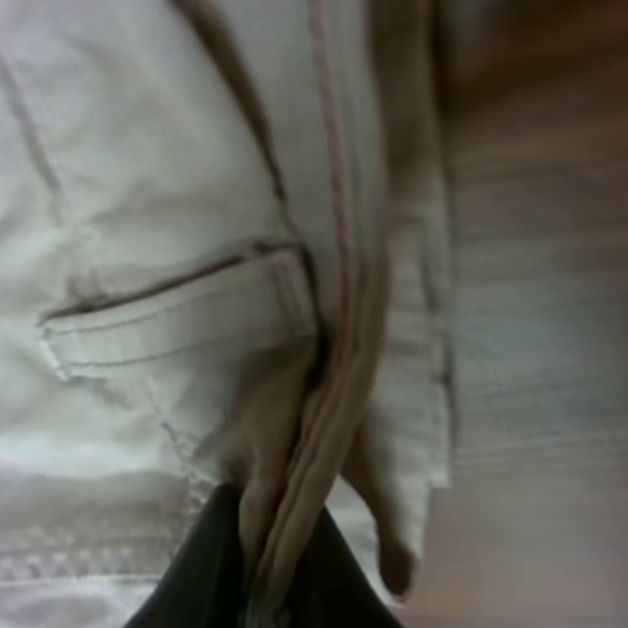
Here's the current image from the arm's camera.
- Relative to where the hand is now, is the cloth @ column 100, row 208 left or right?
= left
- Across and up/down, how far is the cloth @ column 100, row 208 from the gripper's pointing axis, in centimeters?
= left 3.6; up 4.0
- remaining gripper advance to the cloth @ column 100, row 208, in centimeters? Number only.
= 5.1
